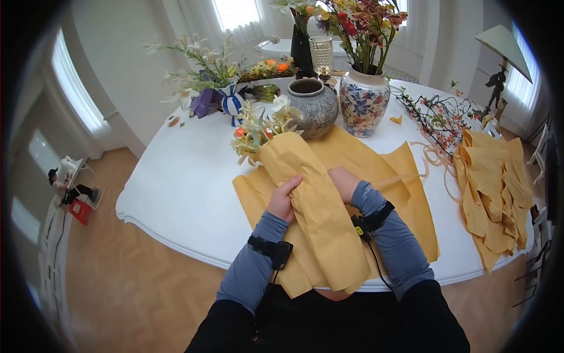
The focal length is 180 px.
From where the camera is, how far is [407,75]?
241.7 centimetres

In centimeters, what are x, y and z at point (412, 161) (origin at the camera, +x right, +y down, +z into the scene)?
(38.6, -5.2, 44.6)

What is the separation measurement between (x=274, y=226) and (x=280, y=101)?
1.026 ft

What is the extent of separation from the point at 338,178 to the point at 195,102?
0.925 m

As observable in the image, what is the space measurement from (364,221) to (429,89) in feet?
4.538

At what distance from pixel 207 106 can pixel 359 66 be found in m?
0.759

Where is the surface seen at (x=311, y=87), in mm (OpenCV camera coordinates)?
(86, -288, 516)

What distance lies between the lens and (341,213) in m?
0.357

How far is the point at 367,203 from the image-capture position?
0.342 m

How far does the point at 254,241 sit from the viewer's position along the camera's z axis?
40.5 centimetres

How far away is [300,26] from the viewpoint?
0.658 meters

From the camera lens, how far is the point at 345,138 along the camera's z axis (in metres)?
0.604

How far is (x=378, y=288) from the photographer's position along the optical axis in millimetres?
351

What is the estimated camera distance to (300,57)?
80.8cm

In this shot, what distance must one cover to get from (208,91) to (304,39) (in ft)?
1.895

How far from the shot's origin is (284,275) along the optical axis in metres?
0.399

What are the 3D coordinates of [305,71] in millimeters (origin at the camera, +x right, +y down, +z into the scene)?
(118, -584, 859)

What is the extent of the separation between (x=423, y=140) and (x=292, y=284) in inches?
29.28
